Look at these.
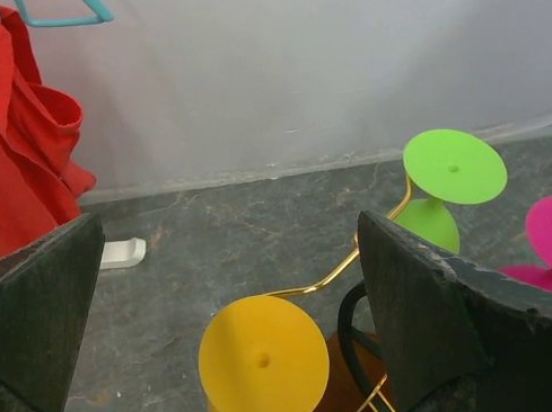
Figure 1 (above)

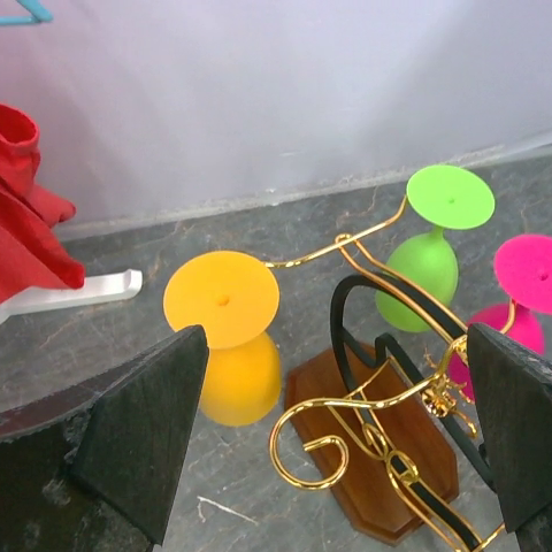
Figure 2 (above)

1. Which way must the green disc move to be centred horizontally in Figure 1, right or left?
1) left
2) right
1) left
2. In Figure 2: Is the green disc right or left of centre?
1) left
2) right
2) right
